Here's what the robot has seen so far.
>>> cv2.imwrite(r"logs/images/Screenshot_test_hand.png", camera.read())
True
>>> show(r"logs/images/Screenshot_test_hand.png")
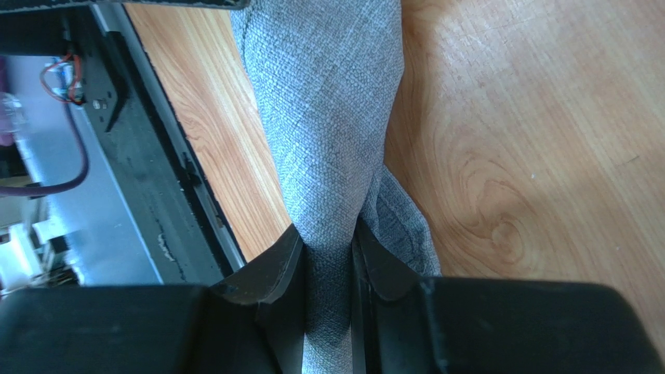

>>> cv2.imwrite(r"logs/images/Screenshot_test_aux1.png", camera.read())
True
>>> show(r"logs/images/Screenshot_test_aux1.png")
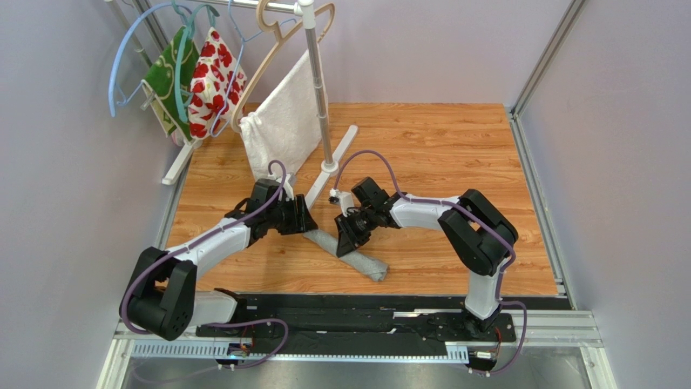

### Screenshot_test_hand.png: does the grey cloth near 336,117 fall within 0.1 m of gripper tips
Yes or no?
yes

